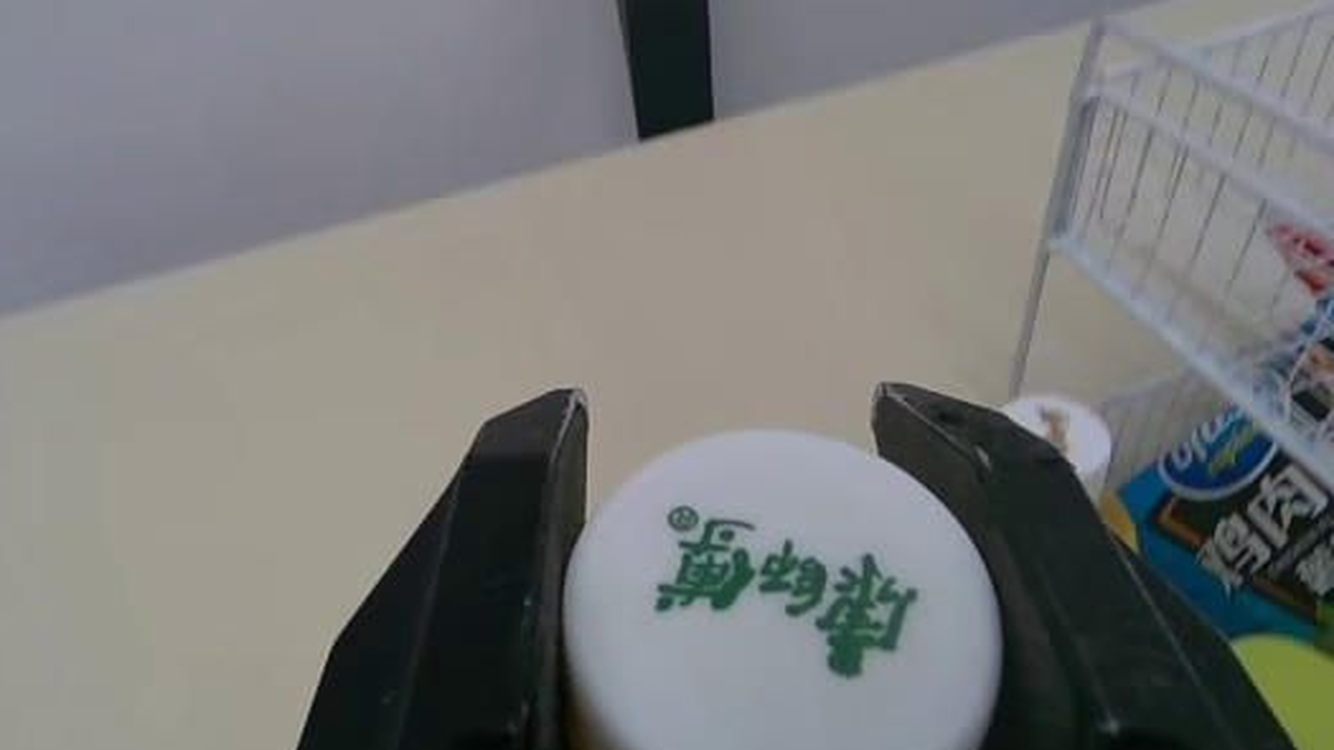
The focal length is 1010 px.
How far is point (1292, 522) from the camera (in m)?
0.31
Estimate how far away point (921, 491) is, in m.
0.08
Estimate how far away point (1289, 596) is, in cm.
31.1
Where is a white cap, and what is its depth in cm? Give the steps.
Position in the image: (781, 613)
Opposite edges: (570, 678), (997, 678)
Apparent size = 997 − 570 = 427 px
Real size ≈ 2.8 cm
Depth = focal length × real size ÷ apparent size = 1010 × 2.8 ÷ 427 = 6.6 cm
